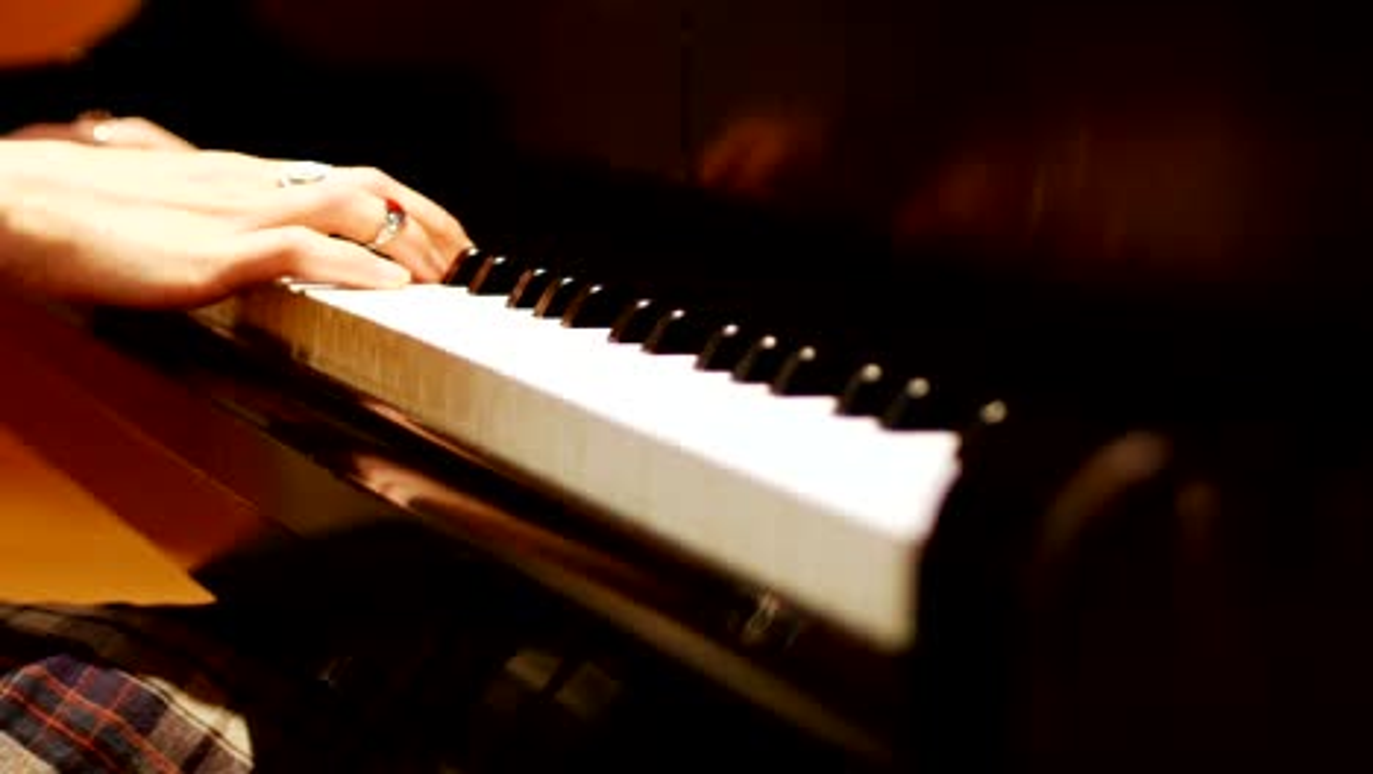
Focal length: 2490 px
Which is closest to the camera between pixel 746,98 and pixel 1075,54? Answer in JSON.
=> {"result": "pixel 1075,54"}
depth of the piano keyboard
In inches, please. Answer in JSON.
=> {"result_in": 34.8}
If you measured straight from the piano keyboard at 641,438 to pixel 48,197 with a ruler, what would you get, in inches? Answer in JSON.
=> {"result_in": 19.3}
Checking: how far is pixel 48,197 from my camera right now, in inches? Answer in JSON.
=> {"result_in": 49.2}
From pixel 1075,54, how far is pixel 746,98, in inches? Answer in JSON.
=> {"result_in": 7.4}
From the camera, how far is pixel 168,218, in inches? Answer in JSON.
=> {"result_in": 47.6}
